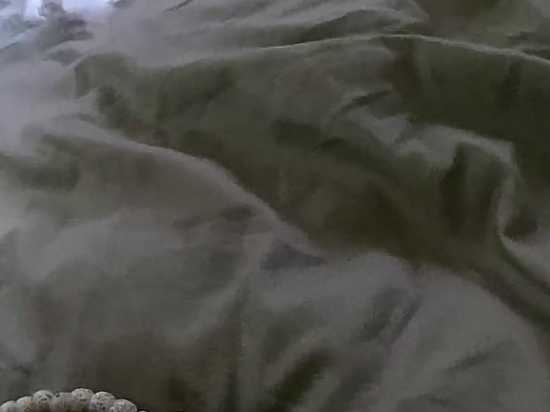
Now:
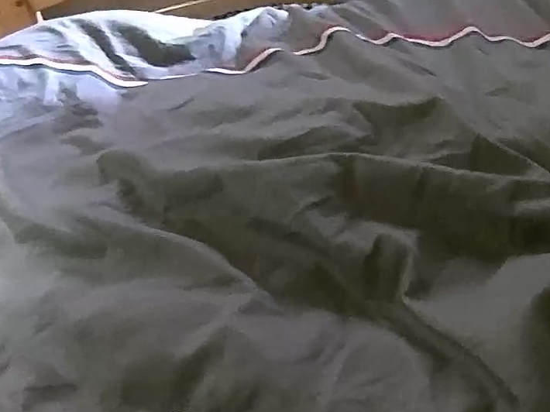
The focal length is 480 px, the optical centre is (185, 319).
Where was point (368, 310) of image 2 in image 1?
[449, 256]
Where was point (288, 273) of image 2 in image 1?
[329, 198]
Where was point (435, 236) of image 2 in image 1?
[531, 154]
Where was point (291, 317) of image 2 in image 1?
[338, 262]
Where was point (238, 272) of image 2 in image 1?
[255, 200]
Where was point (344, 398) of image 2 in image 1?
[425, 397]
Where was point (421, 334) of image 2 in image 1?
[532, 295]
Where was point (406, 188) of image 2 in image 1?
[489, 84]
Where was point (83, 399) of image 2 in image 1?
[41, 385]
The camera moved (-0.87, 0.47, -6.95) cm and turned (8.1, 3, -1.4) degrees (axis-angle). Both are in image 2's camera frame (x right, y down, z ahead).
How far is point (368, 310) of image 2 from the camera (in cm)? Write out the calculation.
Same point in image 1: (449, 256)
Lens distortion: too large to triangulate
Depth by eye ≈ 19.9 cm
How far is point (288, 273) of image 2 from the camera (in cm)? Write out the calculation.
Same point in image 1: (329, 198)
Lens distortion: too large to triangulate
Depth by eye ≈ 22.1 cm
